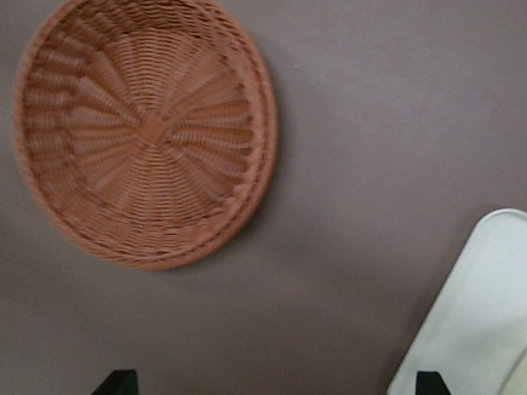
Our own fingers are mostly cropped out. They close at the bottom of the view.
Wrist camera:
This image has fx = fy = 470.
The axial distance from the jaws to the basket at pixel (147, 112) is 37.8 cm.
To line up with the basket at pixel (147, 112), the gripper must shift left.
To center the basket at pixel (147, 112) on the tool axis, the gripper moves 17.2 cm to the left and 11.8 cm up.
